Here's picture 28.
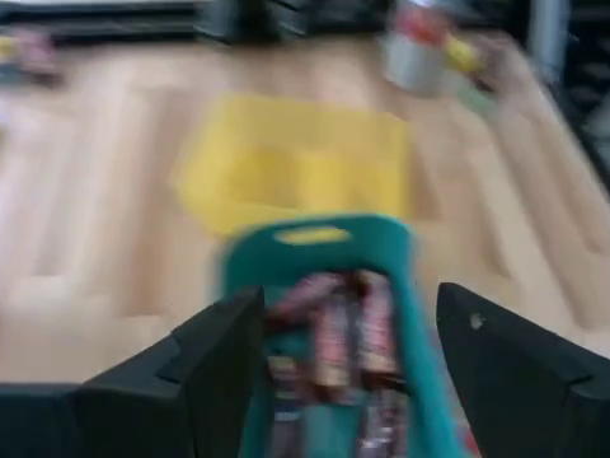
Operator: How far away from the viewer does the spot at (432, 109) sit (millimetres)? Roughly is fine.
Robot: about 484 mm
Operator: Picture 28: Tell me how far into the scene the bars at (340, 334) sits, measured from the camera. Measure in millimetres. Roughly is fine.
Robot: about 307 mm
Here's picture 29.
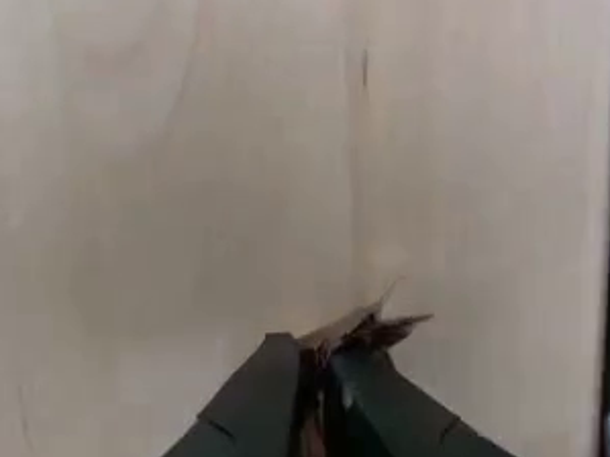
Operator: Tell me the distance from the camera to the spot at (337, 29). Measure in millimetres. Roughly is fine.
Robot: about 117 mm
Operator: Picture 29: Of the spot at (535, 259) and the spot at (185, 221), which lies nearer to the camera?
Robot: the spot at (185, 221)
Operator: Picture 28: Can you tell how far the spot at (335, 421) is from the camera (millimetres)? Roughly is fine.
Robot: about 299 mm
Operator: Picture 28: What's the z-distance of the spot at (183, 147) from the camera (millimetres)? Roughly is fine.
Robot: about 449 mm
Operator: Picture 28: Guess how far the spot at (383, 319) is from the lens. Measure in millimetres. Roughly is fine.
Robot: about 311 mm
